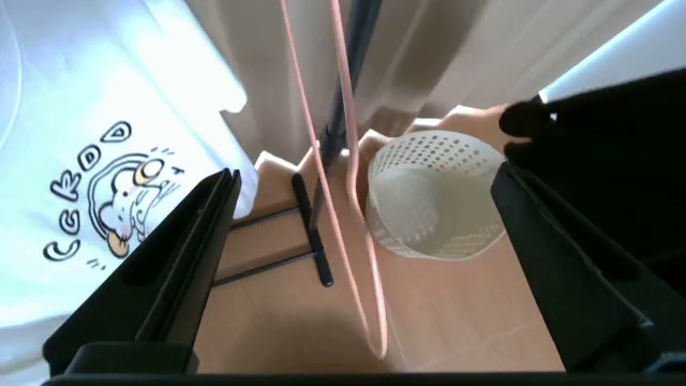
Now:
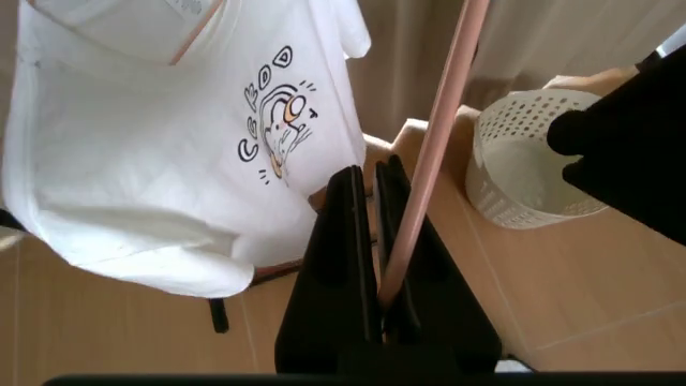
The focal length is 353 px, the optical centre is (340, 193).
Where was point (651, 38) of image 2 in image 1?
[537, 82]
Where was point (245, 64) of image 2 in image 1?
[47, 158]
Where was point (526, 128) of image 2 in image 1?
[425, 159]
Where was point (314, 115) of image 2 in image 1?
[179, 171]
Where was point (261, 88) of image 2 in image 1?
[85, 169]
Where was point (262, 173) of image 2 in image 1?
[92, 262]
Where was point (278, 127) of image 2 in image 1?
[126, 193]
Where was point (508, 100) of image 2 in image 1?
[407, 137]
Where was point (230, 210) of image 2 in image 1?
[48, 309]
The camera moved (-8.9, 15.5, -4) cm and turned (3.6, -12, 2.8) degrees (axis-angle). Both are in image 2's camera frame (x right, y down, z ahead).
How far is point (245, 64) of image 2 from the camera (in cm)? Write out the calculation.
In image 1: (47, 158)
Lens distortion: small
With the camera's turn undone = (47, 158) rotated by (-3.6, 12, -2.8) degrees = (155, 194)
Parallax in y = 194 − 64 = 130 px
Pixels from centre = 194 − 193 = 1 px
Depth = (focal length × move down − pixels from centre × move ahead) ÷ parallax = (353 × 15.5 − 1 × (-4)) ÷ 130 = (5471.5 − (-4)) ÷ 130 = 5475.5 ÷ 130 = 42.1 cm
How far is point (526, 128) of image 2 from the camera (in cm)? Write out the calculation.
In image 1: (425, 159)
Lens distortion: small
With the camera's turn undone = (425, 159) rotated by (-3.6, 12, -2.8) degrees = (507, 173)
Parallax in y = 173 − 128 = 45 px
Pixels from centre = 173 − 193 = -20 px
Depth = (focal length × move down − pixels from centre × move ahead) ÷ parallax = (353 × 15.5 − (-20) × (-4)) ÷ 45 = (5471.5 − 80) ÷ 45 = 5391.5 ÷ 45 = 119.8 cm
